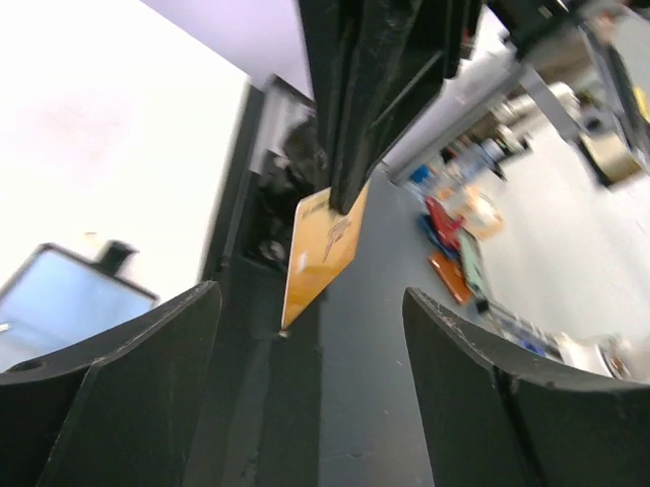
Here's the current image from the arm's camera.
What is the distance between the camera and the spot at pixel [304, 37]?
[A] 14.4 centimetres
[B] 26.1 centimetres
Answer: [A] 14.4 centimetres
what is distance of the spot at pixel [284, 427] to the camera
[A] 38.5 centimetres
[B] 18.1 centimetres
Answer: [A] 38.5 centimetres
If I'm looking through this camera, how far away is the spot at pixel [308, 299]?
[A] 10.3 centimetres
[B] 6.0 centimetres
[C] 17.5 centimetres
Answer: [C] 17.5 centimetres
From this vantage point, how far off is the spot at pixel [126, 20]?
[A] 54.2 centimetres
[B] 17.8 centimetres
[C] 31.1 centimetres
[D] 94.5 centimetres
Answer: [A] 54.2 centimetres
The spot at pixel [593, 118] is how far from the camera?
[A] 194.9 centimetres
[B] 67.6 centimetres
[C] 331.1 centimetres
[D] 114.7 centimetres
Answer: [B] 67.6 centimetres
